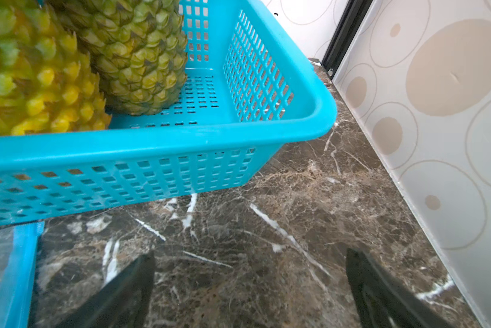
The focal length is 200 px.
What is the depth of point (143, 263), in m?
0.085
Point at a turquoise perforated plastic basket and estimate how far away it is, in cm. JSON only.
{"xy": [255, 101], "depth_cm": 20.6}
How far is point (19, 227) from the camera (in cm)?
14.3
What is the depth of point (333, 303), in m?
0.154
